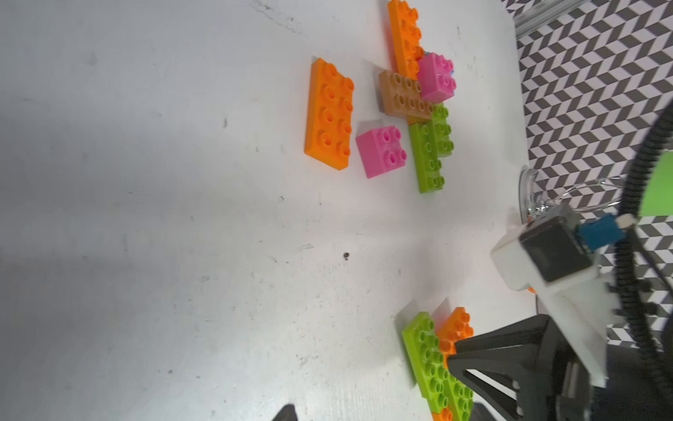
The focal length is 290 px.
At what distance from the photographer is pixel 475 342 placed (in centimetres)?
21.3

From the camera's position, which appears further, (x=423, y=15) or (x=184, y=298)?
(x=423, y=15)

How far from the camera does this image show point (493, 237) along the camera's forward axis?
41.6cm

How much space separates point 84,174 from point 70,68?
0.127 ft

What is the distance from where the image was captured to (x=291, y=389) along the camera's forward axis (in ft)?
0.554

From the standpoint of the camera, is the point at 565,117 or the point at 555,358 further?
the point at 565,117

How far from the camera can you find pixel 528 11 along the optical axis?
657 mm

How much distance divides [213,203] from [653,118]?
2.600ft

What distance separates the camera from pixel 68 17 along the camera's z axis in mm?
138

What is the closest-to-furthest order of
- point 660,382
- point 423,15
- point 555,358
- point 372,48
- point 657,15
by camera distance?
1. point 660,382
2. point 555,358
3. point 372,48
4. point 423,15
5. point 657,15

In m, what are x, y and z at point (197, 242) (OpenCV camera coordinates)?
(-0.067, 0.017, 0.152)

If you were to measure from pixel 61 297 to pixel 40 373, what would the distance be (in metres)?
0.025

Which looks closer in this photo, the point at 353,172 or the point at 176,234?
the point at 176,234

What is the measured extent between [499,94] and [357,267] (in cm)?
46.3

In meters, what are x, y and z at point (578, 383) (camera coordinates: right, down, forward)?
(0.136, 0.091, 0.140)

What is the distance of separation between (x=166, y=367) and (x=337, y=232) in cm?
12.2

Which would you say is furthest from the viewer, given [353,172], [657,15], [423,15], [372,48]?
[657,15]

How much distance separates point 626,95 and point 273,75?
0.732 m

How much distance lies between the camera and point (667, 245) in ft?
1.604

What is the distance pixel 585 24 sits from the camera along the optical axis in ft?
1.983

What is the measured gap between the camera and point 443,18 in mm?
389

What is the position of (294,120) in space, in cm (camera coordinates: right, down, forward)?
(-2.6, -5.3, 20.4)

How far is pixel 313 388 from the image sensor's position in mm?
178
